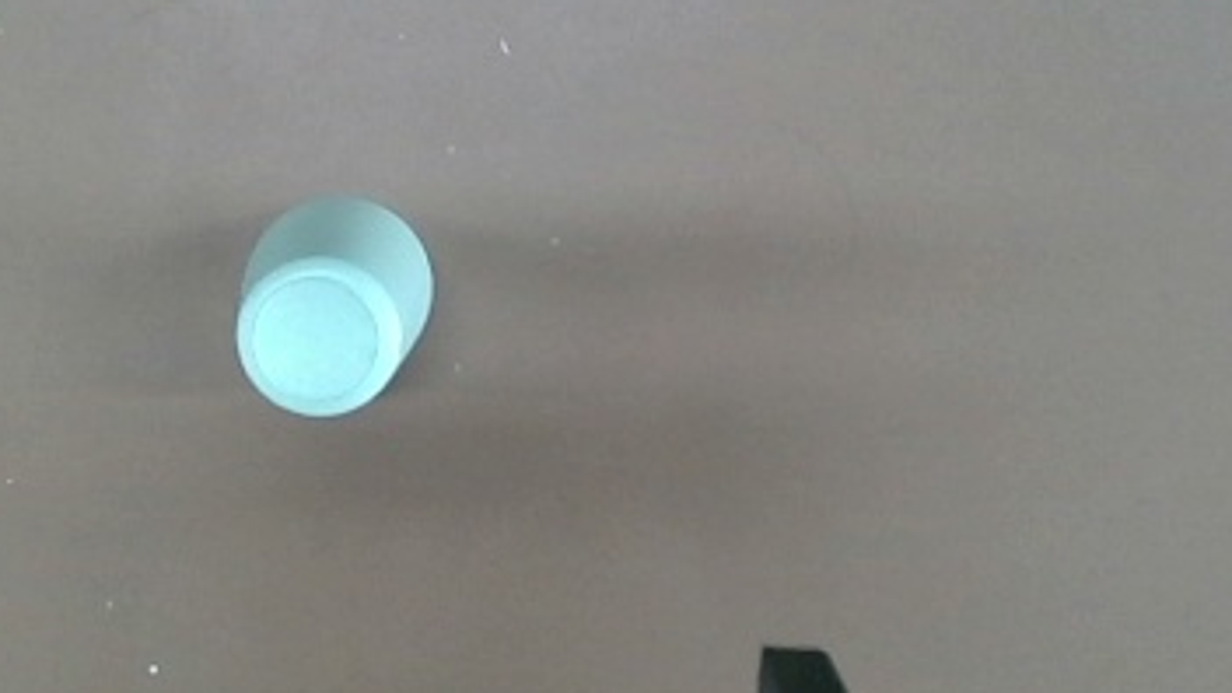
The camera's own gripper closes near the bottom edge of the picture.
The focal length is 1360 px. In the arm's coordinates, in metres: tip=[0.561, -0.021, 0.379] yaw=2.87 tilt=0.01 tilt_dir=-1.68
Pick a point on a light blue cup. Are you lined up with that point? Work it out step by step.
Light blue cup: pixel (334, 306)
Going straight down, the gripper lands at: (429, 235)
Offset right in the image ≈ -0.030 m
Offset up in the image ≈ -0.011 m
Image right, in the arm's axes = (cos(yaw), sin(yaw)) = (cos(2.87), sin(2.87)) = (-0.963, 0.268)
Image up, in the arm's axes = (-sin(yaw), cos(yaw)) = (-0.268, -0.963)
Move = offset right × image right + offset up × image up = -0.030 × (-0.963, 0.268) + (-0.011) × (-0.268, -0.963) = (0.032, 0.003) m
New position = tip + move = (0.561, -0.021) + (0.032, 0.003) = (0.593, -0.018) m
Length of the move = √(0.032² + 0.003²) = 0.032 m
Lined up (within 0.02 m)? 0.032 ≥ 0.02, so no
